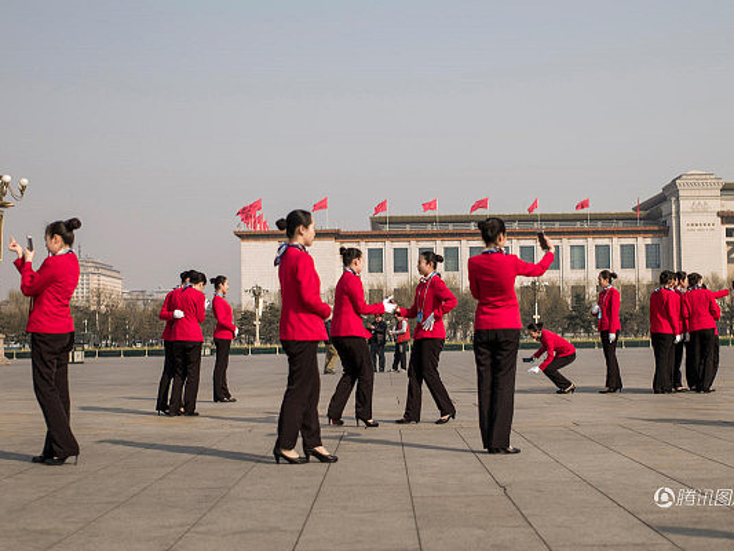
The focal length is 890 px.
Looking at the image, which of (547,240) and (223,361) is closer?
(547,240)

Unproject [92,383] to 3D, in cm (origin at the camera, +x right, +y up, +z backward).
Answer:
(-614, -242, -1994)

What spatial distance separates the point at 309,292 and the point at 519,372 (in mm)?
15193

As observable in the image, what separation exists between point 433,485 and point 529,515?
3.47 feet

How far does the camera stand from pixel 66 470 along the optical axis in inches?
256

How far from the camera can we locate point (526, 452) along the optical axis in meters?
6.96

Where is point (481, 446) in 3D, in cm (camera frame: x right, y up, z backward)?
(95, -142, -737)

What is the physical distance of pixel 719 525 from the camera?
4.24m

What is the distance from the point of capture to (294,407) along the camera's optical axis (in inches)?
261

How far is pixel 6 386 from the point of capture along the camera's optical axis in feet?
61.9

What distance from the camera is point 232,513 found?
15.7 feet

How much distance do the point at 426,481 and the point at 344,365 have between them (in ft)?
10.6

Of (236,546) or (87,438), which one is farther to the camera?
(87,438)

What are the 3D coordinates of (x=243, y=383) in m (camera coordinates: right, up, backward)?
(-2.61, -2.28, -18.78)

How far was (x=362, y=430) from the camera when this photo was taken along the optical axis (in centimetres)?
894

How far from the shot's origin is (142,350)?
5079cm

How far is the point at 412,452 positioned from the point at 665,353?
283 inches

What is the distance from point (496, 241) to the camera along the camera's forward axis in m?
7.33

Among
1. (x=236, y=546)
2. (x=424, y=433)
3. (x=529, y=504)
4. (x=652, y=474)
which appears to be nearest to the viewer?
(x=236, y=546)

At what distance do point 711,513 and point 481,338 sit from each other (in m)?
2.91

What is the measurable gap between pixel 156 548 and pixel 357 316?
177 inches

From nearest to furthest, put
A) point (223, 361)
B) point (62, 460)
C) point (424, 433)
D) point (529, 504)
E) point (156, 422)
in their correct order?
point (529, 504) → point (62, 460) → point (424, 433) → point (156, 422) → point (223, 361)

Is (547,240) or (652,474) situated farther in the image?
(547,240)
